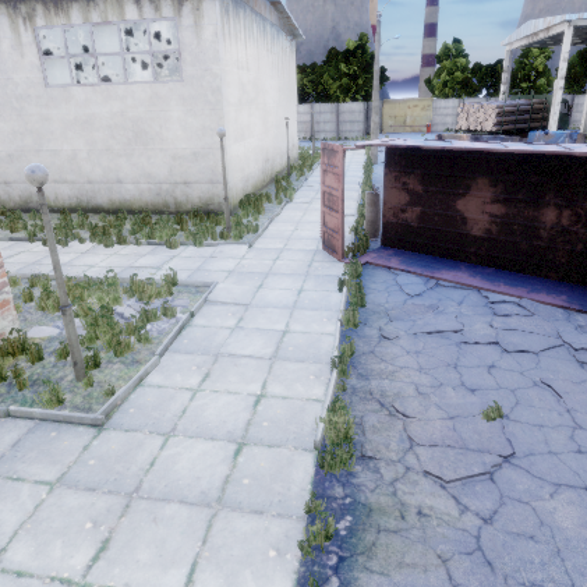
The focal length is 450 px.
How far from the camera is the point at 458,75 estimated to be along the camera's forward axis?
56.4 m

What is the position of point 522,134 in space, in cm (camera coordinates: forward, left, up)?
(3116, -1626, 1138)

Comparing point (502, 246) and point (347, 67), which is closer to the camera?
point (502, 246)

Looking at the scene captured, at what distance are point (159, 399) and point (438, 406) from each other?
162 inches

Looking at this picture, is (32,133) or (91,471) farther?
(32,133)

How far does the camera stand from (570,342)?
25.9 ft

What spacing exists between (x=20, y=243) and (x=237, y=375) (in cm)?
1130

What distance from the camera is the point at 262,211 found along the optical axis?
55.8 ft

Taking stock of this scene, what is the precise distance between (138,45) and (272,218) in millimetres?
16625

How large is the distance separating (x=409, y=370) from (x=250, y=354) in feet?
8.85

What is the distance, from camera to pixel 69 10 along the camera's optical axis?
1507 centimetres

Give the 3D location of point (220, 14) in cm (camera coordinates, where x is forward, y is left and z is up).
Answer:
(1481, 253, 973)

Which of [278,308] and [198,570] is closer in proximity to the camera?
[198,570]

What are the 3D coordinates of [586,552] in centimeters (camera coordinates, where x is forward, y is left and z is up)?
(454, -282, -248)

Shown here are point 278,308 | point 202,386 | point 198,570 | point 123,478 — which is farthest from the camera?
point 278,308

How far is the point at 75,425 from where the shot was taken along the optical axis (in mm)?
6366

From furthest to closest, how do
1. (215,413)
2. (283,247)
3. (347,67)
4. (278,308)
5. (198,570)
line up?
(347,67) → (283,247) → (278,308) → (215,413) → (198,570)

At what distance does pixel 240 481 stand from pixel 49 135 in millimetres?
17013

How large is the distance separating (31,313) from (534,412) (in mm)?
9745

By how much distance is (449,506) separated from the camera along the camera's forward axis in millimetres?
5045

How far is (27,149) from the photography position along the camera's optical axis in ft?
57.5

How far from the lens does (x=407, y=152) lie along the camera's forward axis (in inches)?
450

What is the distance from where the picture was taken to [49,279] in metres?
10.9
